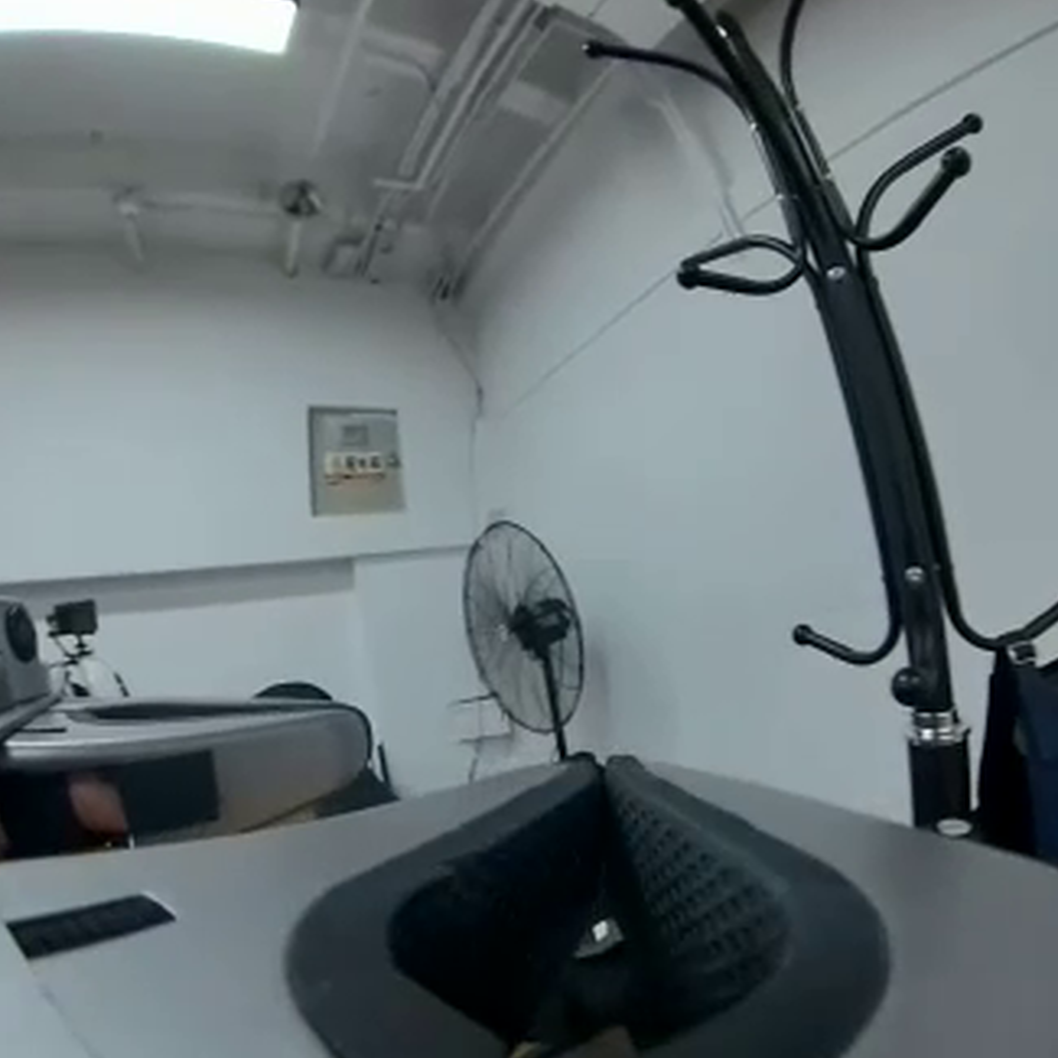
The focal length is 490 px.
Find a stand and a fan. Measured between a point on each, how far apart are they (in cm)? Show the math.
Stand: at (828, 249), depth ≈ 38.9 cm
Fan: at (515, 600), depth ≈ 198.4 cm
Gap in the image plane ≈ 81.3 cm
Depth gap = 198.4 - 38.9 = 159.5 cm
Total distance = sqrt(gap in the image plane^2 + depth gap^2) = sqrt(81.3^2 + 159.5^2) = 179.0 cm
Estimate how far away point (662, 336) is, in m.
1.78
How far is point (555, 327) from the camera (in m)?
2.26
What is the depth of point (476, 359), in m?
2.83
